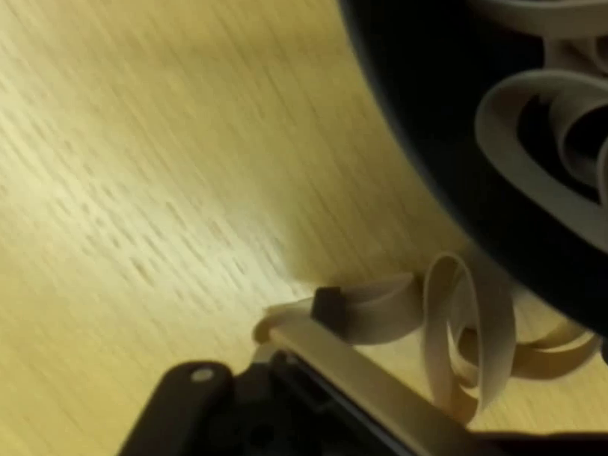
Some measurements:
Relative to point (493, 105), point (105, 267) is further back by seven centimetres.
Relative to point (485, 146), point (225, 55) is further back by five centimetres.
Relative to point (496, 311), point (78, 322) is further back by four centimetres.
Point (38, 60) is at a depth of sixteen centimetres.
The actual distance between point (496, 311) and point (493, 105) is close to six centimetres.
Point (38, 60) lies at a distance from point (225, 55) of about five centimetres.
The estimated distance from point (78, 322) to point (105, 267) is two centimetres.
